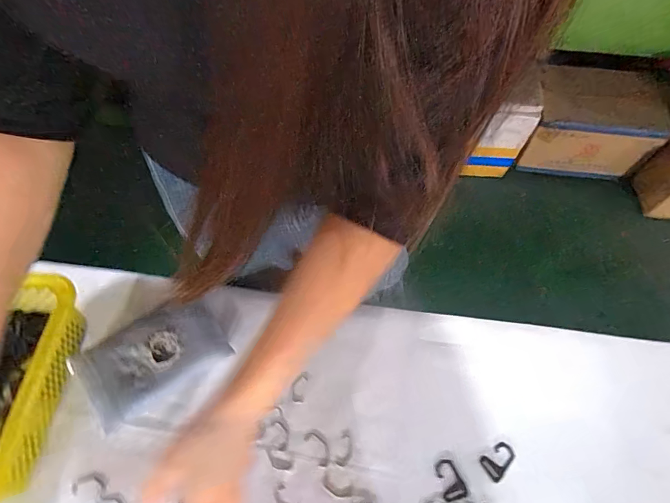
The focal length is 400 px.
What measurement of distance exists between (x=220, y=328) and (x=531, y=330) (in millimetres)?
423

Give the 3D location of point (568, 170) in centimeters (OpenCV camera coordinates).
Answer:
(83.6, -29.0, 141.9)

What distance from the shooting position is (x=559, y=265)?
1.27 m

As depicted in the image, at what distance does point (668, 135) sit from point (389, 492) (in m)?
1.37

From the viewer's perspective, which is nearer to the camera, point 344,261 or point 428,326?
point 344,261

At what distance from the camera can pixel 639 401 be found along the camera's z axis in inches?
20.85

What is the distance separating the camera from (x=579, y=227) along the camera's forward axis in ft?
4.30

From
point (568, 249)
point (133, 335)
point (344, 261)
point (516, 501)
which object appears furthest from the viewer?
point (568, 249)

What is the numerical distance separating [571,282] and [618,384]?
0.79 m

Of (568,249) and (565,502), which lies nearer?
(565,502)

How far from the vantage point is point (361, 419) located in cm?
48.4

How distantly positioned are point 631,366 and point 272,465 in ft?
1.64

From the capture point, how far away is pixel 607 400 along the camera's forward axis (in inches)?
21.03

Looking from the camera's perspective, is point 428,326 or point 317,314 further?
point 428,326

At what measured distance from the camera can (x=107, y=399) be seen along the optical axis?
47.2cm

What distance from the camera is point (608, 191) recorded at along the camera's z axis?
1367 mm

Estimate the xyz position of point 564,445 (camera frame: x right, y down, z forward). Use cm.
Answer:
(28.8, 24.4, 49.1)

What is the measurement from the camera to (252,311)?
535 mm

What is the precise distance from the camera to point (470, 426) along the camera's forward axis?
482mm

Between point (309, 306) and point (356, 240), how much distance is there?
0.06 metres

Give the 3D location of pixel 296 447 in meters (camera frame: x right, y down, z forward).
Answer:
(-0.045, 0.232, 0.468)

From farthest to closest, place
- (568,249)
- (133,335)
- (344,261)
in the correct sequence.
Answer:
(568,249) → (133,335) → (344,261)

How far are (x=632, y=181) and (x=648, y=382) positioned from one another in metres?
1.07
